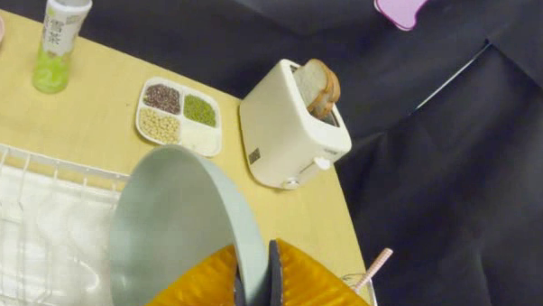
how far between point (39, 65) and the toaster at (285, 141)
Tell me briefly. Close to 17.0 inches.
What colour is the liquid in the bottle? Light green
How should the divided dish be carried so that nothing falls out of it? Keep it level and move it slowly so the contents don't spill.
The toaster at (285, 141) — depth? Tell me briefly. Close to 19.3 inches.
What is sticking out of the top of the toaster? Slices of bread
